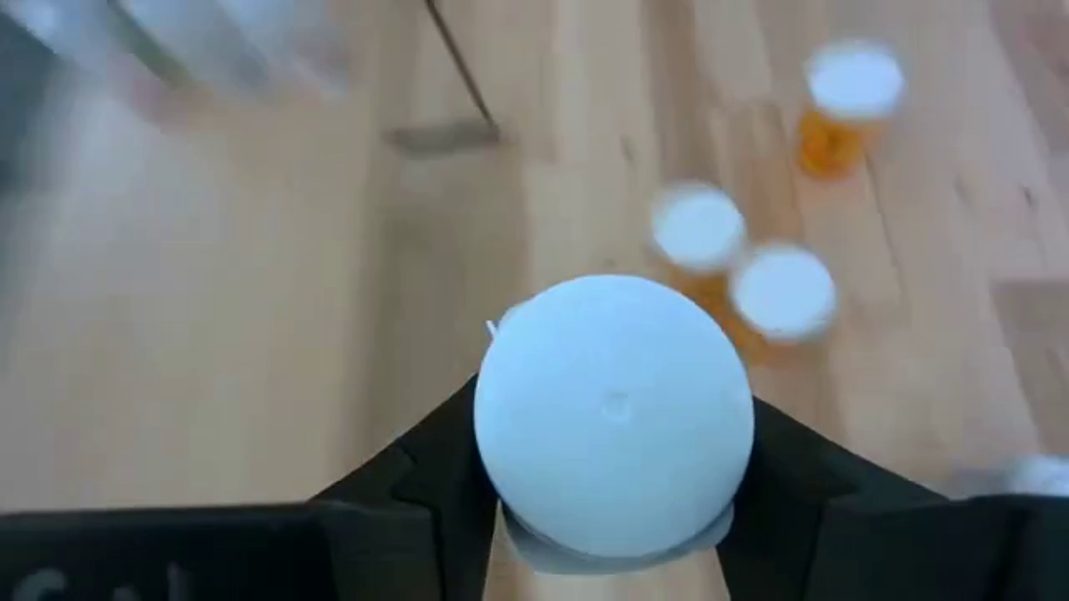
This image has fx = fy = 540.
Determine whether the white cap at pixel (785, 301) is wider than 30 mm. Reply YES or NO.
YES
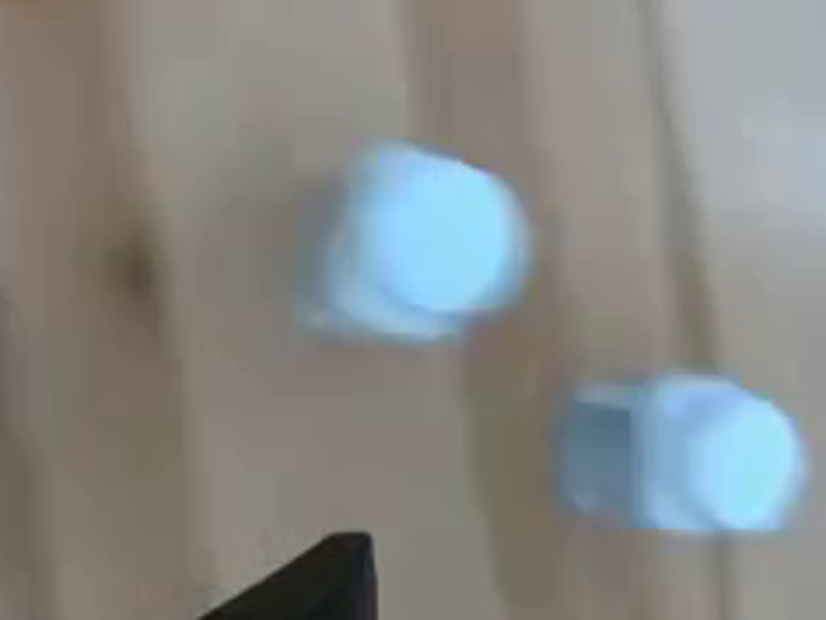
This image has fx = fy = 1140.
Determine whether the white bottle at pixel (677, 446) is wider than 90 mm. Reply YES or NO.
NO
